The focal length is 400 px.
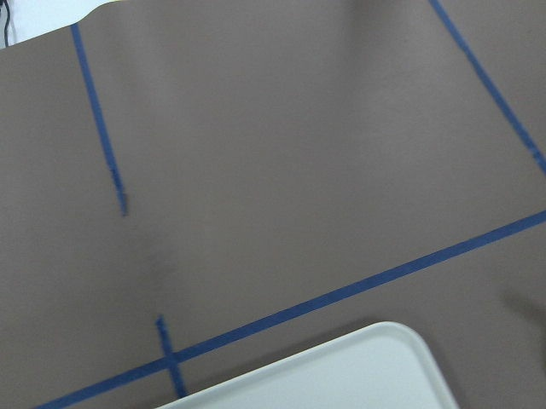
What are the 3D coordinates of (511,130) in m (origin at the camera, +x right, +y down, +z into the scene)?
(0.235, -0.075, 0.391)

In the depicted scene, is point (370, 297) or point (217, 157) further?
point (217, 157)

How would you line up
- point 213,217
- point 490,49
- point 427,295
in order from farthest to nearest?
1. point 490,49
2. point 213,217
3. point 427,295

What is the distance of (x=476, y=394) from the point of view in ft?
1.079

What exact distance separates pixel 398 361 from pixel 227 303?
158 mm

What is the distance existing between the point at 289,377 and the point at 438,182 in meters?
0.227

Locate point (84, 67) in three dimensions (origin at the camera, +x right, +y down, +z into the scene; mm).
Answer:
(-217, -160, 454)

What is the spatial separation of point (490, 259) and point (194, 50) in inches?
14.72

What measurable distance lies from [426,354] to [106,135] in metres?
0.379

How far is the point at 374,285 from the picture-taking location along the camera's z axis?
360mm

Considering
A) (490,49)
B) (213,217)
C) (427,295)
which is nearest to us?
(427,295)

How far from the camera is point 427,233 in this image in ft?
1.212

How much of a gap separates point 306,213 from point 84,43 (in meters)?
0.332

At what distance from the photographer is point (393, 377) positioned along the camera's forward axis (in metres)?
0.336

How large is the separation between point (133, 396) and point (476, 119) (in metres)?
0.418

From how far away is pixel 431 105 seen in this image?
15.99 inches

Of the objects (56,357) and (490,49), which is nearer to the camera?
(56,357)

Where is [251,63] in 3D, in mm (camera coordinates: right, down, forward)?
(-24, -158, 438)

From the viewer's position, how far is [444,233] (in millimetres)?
368

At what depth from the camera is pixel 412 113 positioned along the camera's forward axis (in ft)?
1.329

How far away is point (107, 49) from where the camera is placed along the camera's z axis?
458 millimetres

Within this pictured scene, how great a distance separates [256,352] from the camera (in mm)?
352
